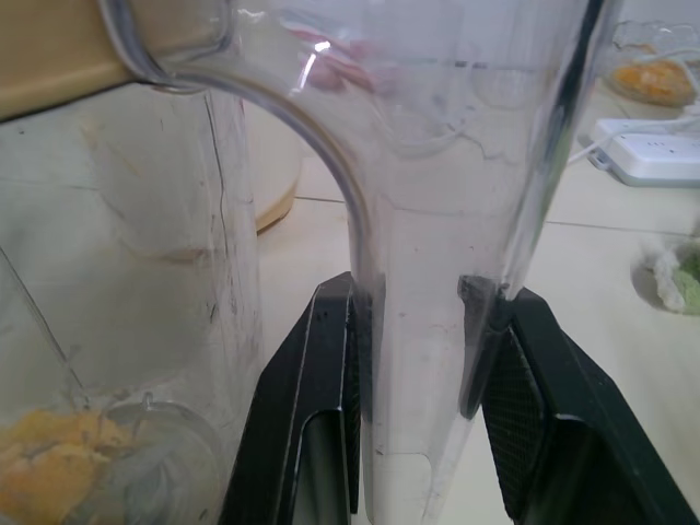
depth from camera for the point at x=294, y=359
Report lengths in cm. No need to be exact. 7 cm.
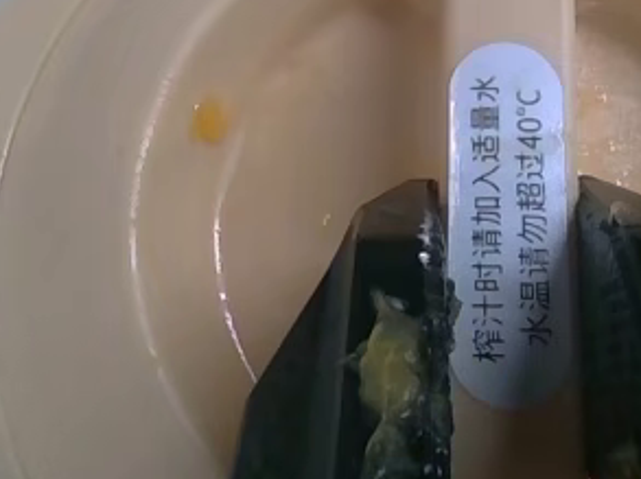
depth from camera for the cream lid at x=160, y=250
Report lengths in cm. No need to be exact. 11 cm.
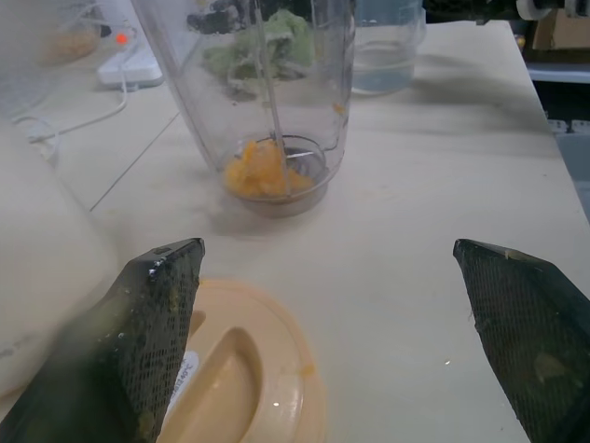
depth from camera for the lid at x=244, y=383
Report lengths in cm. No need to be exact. 18 cm.
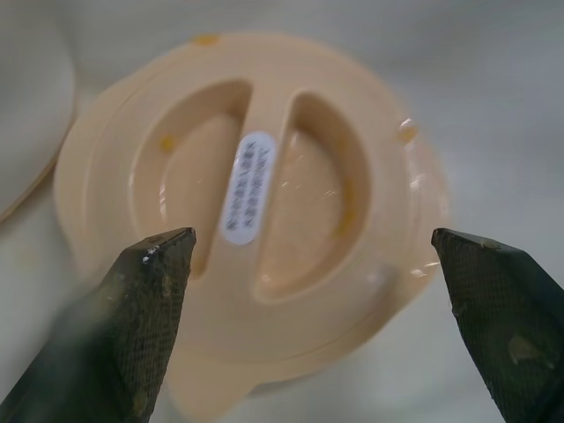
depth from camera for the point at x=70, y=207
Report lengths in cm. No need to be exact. 12 cm.
